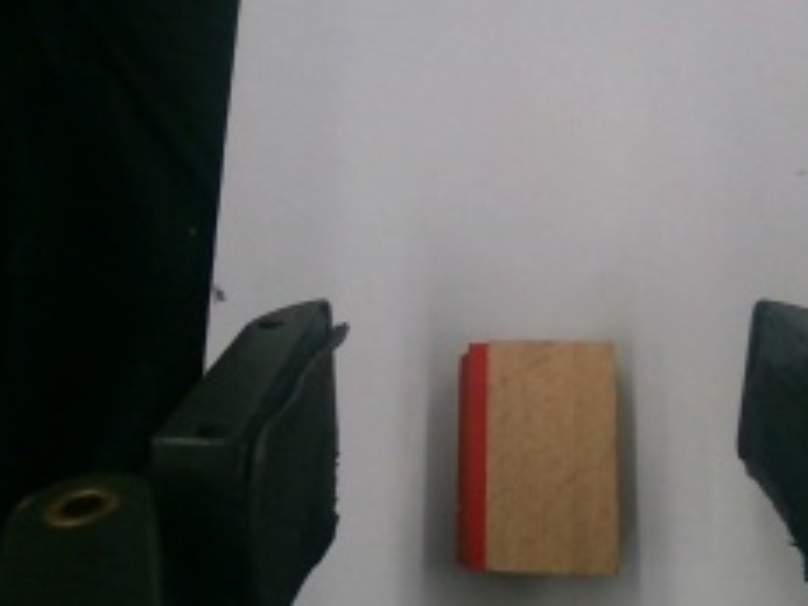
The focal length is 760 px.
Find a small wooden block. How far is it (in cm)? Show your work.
Location: (540, 457)
Opposite edges: (540, 341), (540, 572)
Size in the image = 572 − 341 = 231 px
True size ≈ 3.5 cm
Distance from the camera = focal length × true size ÷ size in the image = 760 × 3.5 ÷ 231 = 11.5 cm
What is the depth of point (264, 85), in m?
0.15
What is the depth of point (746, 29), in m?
0.15
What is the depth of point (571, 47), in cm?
15.0
